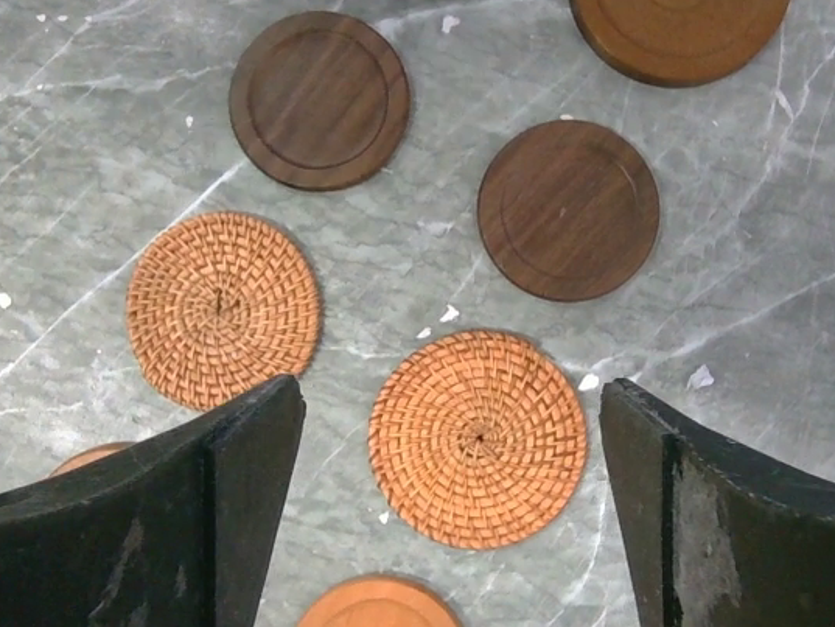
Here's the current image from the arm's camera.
How far from the camera would you say the dark brown coaster located at [317, 86] is? A rough figure will do. Approx. 303 mm
Could you tell me the width of the dark brown coaster located at [317, 86]? A rough figure will do. Approx. 90 mm
